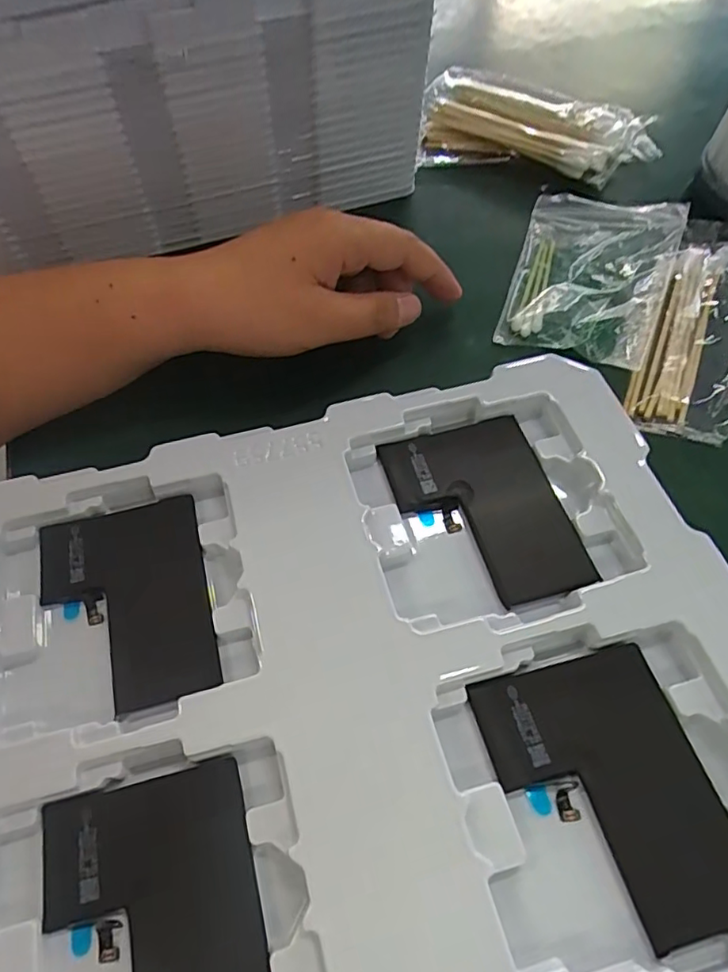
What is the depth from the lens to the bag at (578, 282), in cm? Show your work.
Edge pixels: (664, 202), (612, 367)
True size parallel to the image plane: about 9.0 cm
Size in pixels = sqrt((664 - 612)^2 + (367 - 202)^2) = 173 px
Focal length: about 570 px
Depth = focal length * true size / size in pixels = 570 * 9.0 / 173 = 29.7 cm
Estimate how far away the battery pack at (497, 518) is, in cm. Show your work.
Edge pixels: (440, 432), (533, 602)
True size parallel to the image plane: about 7.6 cm
Size in pixels = sqrt((533 - 440)^2 + (602 - 432)^2) = 194 px
Depth = focal length * true size / size in pixels = 570 * 7.6 / 194 = 22.3 cm
